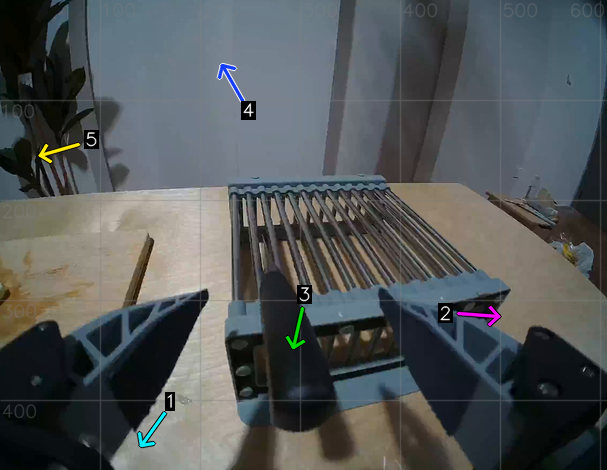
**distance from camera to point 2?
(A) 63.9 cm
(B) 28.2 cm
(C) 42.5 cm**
B

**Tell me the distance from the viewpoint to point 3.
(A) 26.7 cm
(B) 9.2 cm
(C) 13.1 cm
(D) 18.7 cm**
B

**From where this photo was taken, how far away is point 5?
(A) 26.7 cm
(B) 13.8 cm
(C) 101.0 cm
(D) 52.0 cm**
C

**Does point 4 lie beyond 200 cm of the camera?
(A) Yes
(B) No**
B

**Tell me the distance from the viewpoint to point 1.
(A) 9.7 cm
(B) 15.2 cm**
B

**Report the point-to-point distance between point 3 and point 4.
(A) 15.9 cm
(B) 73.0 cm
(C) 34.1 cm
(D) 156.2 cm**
D

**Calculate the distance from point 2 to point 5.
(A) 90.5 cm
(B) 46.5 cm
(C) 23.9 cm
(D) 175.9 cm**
D

